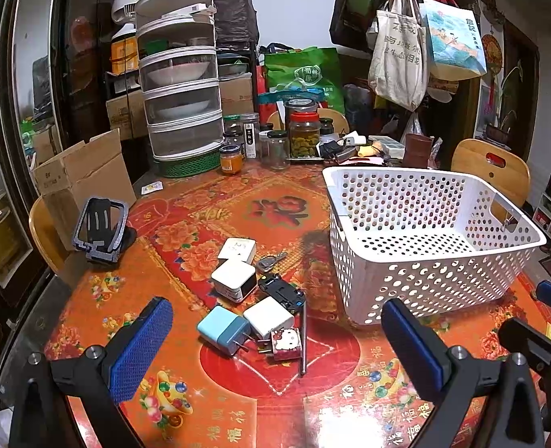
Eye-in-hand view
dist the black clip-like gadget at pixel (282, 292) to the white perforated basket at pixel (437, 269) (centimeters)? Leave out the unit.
18.6
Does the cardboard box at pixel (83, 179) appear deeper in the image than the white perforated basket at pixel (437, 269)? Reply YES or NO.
YES
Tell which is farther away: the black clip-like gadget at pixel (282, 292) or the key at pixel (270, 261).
key
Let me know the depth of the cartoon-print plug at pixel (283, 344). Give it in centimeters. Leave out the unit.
23.4
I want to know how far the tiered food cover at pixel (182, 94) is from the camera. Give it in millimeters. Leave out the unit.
607
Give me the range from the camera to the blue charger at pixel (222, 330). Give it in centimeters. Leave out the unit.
24.9
